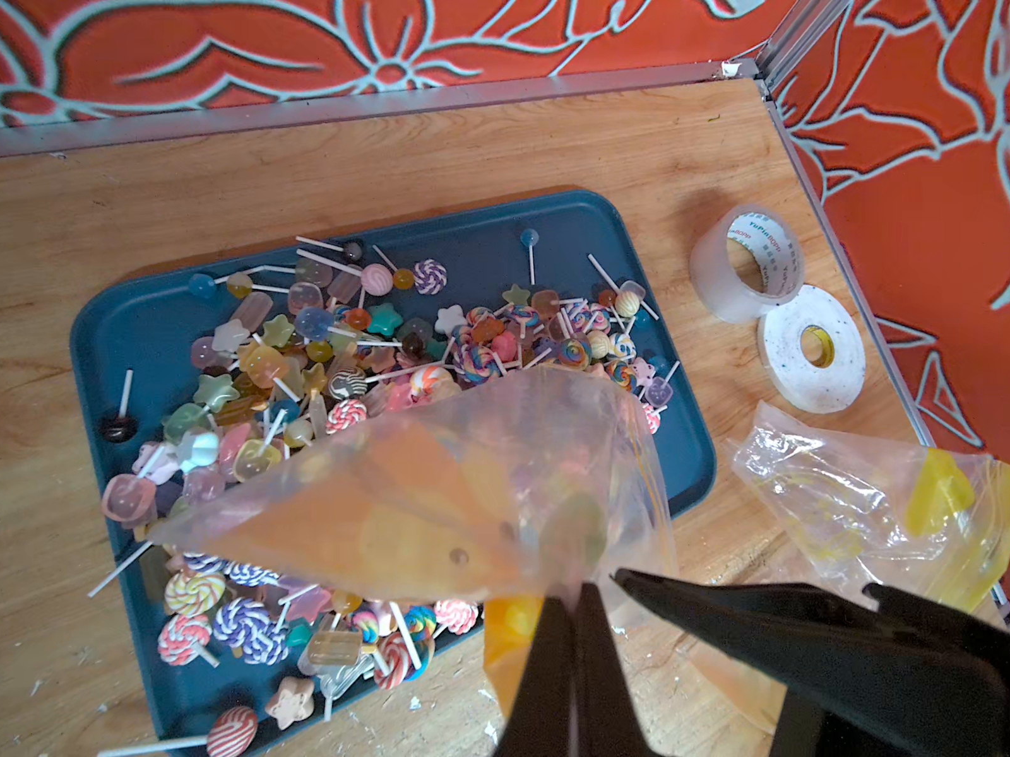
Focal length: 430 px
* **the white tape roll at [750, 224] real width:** 10 centimetres
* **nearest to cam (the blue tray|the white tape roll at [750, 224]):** The blue tray
